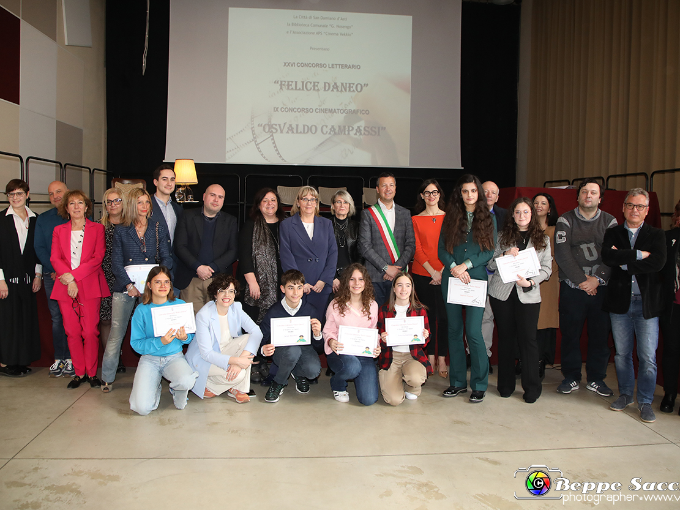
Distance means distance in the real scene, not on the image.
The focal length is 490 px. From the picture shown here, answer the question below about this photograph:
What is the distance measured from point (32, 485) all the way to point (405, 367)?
2139mm

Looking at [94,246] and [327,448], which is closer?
[327,448]

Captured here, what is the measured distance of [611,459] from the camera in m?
2.48

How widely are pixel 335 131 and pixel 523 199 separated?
492 cm

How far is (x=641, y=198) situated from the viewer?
3.04 meters

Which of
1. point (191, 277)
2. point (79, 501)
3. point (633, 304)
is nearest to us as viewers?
point (79, 501)

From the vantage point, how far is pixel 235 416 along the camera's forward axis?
120 inches

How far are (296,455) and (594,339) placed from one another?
7.57 feet

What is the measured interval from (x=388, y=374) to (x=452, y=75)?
6142mm

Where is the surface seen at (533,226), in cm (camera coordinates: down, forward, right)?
(-19, 323, 130)

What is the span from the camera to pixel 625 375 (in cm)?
318

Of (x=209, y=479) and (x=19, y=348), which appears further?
(x=19, y=348)

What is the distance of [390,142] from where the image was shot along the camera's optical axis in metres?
7.84

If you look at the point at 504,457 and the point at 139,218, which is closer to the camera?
the point at 504,457

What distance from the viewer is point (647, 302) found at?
2983mm

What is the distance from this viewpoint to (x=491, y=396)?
3378 mm

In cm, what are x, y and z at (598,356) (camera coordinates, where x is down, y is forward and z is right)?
(73, 345, 187)

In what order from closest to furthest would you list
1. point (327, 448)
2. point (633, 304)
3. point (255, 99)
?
point (327, 448) < point (633, 304) < point (255, 99)

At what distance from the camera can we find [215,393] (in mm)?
3359

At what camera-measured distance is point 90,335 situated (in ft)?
11.5

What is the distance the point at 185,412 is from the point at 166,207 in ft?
5.21

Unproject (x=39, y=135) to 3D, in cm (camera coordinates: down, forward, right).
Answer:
(-157, 652, -394)

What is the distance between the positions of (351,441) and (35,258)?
281cm
